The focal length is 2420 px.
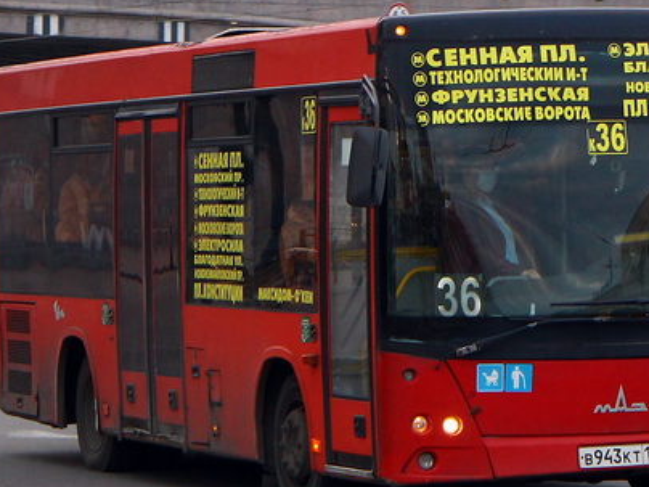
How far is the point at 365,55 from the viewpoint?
38.3 feet

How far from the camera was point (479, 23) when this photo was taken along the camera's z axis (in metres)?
11.7

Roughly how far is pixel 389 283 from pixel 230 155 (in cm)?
205

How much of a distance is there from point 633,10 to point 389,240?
1662 millimetres

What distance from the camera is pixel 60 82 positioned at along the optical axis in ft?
51.3

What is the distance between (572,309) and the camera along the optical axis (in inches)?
452

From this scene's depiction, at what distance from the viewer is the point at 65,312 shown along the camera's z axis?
608 inches

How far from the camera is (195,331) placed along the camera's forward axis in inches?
531

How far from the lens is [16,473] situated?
1515 cm

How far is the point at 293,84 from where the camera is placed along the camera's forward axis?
12.5m

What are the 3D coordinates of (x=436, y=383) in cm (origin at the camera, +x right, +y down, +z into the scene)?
(52, 65, 1133)

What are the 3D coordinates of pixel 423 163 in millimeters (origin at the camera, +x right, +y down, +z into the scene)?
(468, -380, 11463)

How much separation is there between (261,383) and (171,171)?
1756mm

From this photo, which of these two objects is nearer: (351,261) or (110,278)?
(351,261)

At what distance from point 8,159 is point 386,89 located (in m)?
5.58

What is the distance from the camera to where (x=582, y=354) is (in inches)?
452

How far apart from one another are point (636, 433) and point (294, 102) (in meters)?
2.48

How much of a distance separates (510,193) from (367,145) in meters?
0.79

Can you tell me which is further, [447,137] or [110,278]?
[110,278]

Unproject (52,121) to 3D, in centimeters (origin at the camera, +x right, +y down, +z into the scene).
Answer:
(-176, -79, 1576)

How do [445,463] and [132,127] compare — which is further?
[132,127]
